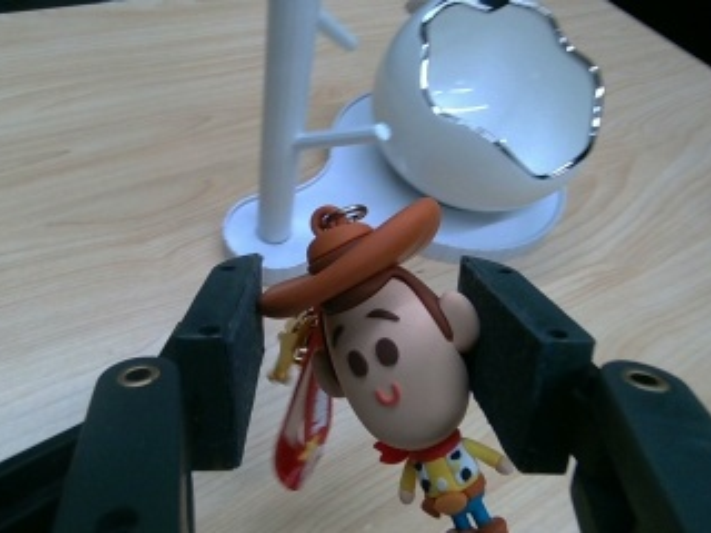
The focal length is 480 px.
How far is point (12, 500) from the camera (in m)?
0.06
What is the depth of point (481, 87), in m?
0.33
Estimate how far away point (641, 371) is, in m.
0.07
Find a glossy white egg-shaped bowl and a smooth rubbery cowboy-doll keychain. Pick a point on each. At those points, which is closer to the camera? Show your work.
Glossy white egg-shaped bowl: pixel (487, 92), depth ≈ 32.6 cm
Smooth rubbery cowboy-doll keychain: pixel (396, 329), depth ≈ 8.6 cm
Depths: 8.6 < 32.6
Closer to the camera: smooth rubbery cowboy-doll keychain
